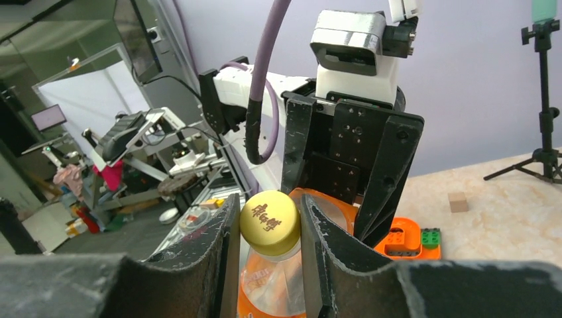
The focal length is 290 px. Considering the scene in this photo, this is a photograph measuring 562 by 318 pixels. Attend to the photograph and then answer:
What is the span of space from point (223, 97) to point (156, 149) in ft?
1.545

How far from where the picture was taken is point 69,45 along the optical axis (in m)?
3.123

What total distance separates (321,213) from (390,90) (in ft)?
0.414

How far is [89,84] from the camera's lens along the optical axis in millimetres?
3228

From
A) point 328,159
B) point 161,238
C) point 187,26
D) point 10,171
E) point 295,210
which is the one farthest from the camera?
point 10,171

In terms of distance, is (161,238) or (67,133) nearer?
(161,238)

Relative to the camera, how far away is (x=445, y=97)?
2.337ft

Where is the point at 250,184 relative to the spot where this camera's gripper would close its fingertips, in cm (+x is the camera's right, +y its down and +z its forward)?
(-10.0, 6.1, 84.0)

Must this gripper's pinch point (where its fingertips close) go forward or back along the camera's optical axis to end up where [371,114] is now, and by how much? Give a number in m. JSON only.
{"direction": "forward", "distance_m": 0.050}

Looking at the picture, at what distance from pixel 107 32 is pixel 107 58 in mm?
271

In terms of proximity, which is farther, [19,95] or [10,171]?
[10,171]

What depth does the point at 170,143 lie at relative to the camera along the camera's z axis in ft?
2.876

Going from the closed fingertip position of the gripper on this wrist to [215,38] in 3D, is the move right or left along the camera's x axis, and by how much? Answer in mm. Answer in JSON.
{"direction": "left", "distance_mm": 175}

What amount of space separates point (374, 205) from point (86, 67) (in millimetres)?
3902

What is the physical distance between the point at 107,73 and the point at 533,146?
379.2cm

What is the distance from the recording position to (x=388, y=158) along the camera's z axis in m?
0.190

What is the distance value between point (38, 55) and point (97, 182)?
154.2 centimetres

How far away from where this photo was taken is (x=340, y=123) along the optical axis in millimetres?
213

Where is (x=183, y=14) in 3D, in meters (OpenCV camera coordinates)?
(-0.259, -0.389, 0.758)

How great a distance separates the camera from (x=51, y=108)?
311.8 centimetres

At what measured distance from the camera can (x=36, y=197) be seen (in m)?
3.613

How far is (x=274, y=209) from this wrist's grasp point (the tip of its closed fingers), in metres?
0.022

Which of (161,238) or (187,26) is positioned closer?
(187,26)

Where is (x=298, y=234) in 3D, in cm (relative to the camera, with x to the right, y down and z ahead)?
(0.6, 2.3, 9.2)

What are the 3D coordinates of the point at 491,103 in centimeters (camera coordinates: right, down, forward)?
(51.7, -14.2, 69.7)

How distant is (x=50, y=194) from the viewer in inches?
145.48

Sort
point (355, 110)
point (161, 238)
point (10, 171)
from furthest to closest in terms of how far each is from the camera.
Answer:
point (10, 171) > point (161, 238) > point (355, 110)
